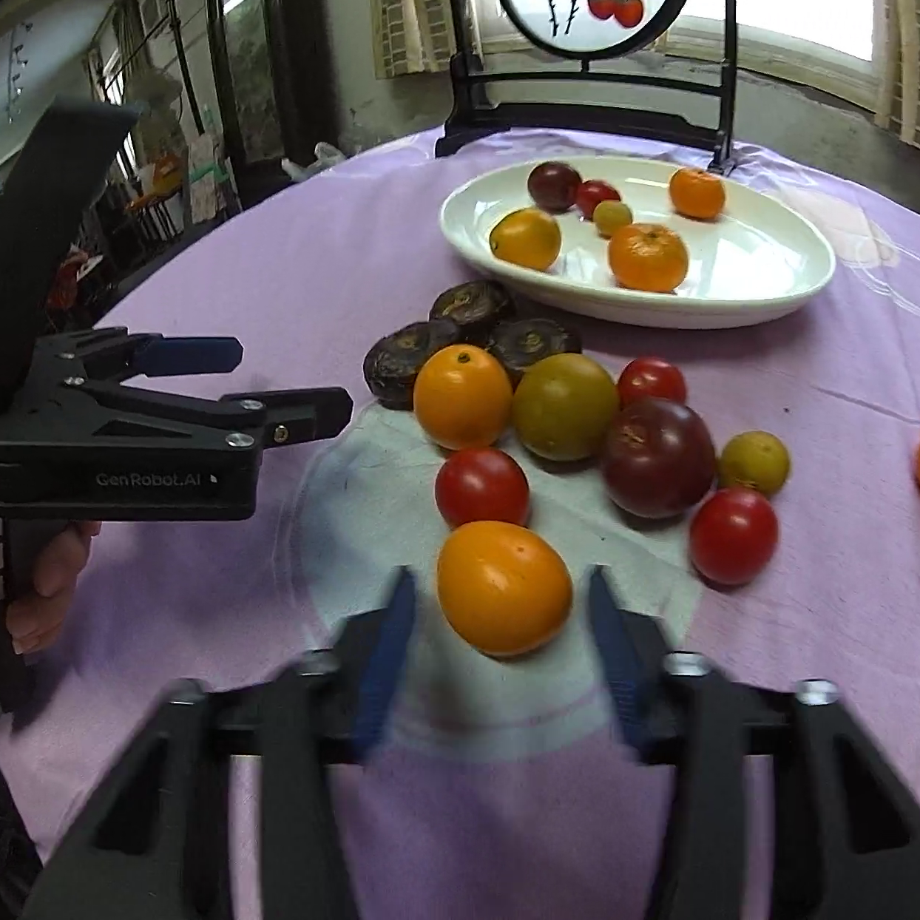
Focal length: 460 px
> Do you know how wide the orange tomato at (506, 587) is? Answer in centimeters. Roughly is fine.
4cm
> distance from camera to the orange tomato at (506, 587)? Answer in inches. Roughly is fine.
4in
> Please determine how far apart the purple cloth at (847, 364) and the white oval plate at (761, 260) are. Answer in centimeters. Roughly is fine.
10cm
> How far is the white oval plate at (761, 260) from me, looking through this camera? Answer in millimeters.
244mm
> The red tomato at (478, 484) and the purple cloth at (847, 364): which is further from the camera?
the purple cloth
